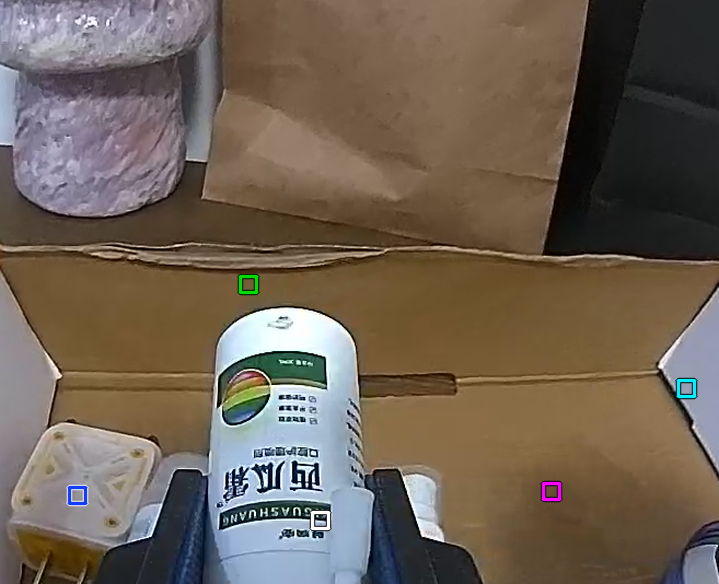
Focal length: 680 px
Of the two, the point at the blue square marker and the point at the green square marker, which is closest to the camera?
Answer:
the point at the blue square marker
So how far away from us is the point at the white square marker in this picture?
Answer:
3.9 inches
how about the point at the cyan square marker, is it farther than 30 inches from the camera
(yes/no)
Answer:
no
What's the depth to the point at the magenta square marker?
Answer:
9.9 inches
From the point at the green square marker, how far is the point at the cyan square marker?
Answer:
8.4 inches
